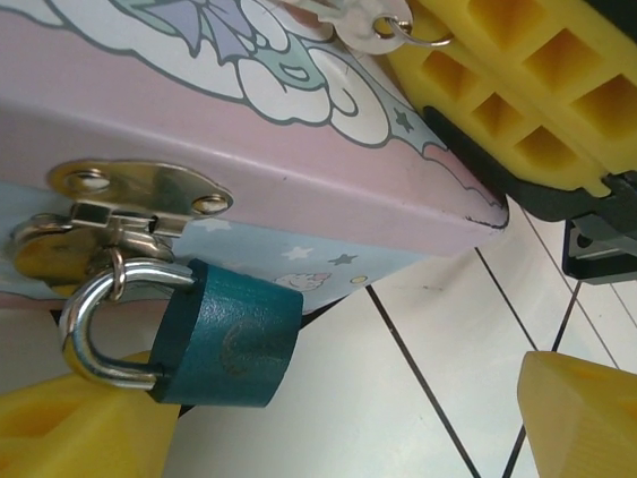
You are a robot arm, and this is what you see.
### Suppose the picture is rotated 270 degrees clockwise. Is the brass hasp then in the bottom or top half?
a) top
b) bottom
b

### On a mirror-reversed display of this view, which side of the key seen at x=323, y=5 would the padlock show up on, left or right?
a) right
b) left
a

### Compared with the brass hasp, which side edge of the frame is the key seen at x=323, y=5 farther from, right or left?
a) right
b) left
b

### If the image is covered over from the top downward, is the padlock hidden before the brass hasp?
a) yes
b) no
b

### If the image were displayed upside down on a monitor, which of the key seen at x=323, y=5 or the brass hasp would a viewer see further up the screen?
a) the key
b) the brass hasp
b

